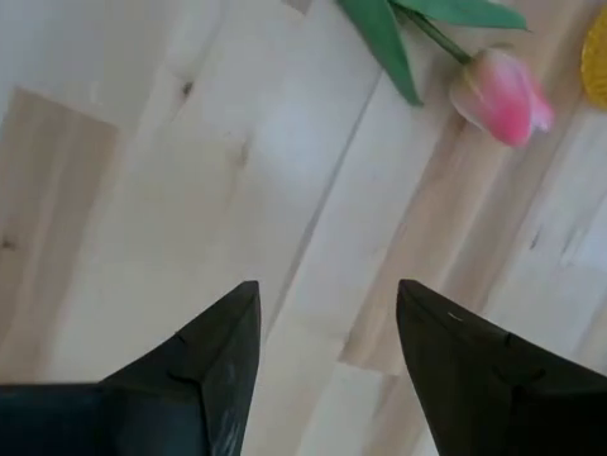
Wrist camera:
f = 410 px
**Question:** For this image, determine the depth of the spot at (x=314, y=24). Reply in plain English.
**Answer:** About 17.3 cm.

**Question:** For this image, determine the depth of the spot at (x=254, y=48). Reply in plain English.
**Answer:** About 16.8 cm.

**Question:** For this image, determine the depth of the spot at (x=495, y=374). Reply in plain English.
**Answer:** About 6.3 cm.

